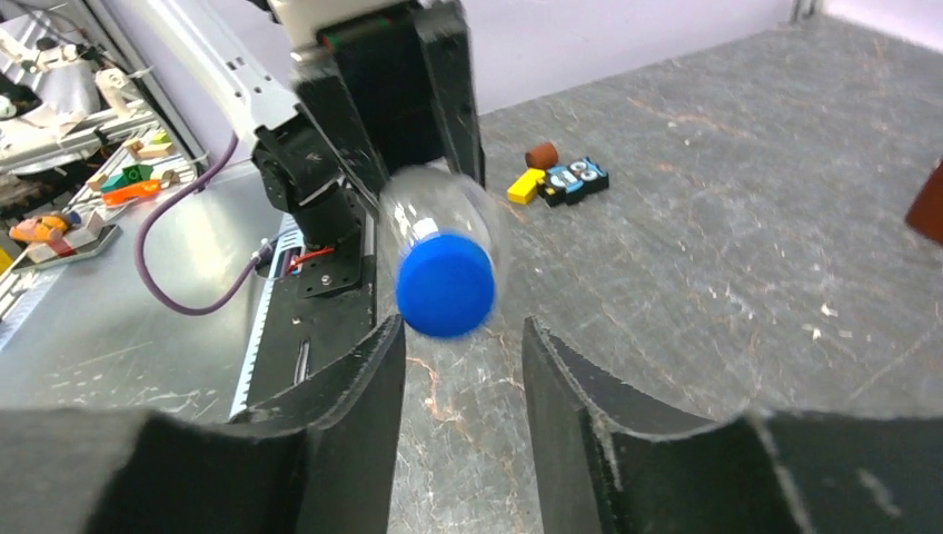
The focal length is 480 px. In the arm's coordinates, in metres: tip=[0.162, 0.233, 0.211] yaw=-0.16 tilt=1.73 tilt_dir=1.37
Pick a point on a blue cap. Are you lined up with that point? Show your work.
Blue cap: at (446, 288)
Where the gripper would land if lowered vertically: (464, 322)
Error right in the picture ≈ -0.001 m
Error up in the picture ≈ 0.000 m
Picture right, in the arm's axes = (cos(yaw), sin(yaw)) = (cos(-0.16), sin(-0.16)) = (0.987, -0.159)
Picture up, in the arm's axes = (-sin(yaw), cos(yaw)) = (0.159, 0.987)
Move = error right · picture right + error up · picture up = -0.001 · (0.987, -0.159) + 0.000 · (0.159, 0.987) = (-0.001, 0.000) m
Goal = tip + move = (0.162, 0.233) + (-0.001, 0.000) = (0.161, 0.233) m
Length of the move = √((-0.001)² + 0.000²) = 0.001 m
Lined up (within 0.02 m)? 0.001 < 0.02, so yes
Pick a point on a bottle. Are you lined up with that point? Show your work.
Bottle: at (443, 241)
Where the gripper would land if lowered vertically: (464, 322)
Error right in the picture ≈ 0.000 m
Error up in the picture ≈ 0.011 m
Picture right, in the arm's axes = (cos(yaw), sin(yaw)) = (cos(-0.16), sin(-0.16)) = (0.987, -0.159)
Picture up, in the arm's axes = (-sin(yaw), cos(yaw)) = (0.159, 0.987)
Move = error right · picture right + error up · picture up = 0.000 · (0.987, -0.159) + 0.011 · (0.159, 0.987) = (0.002, 0.011) m
Goal = tip + move = (0.162, 0.233) + (0.002, 0.011) = (0.164, 0.244) m
Length of the move = √(0.002² + 0.011²) = 0.011 m
Lined up (within 0.02 m)? 0.011 < 0.02, so yes
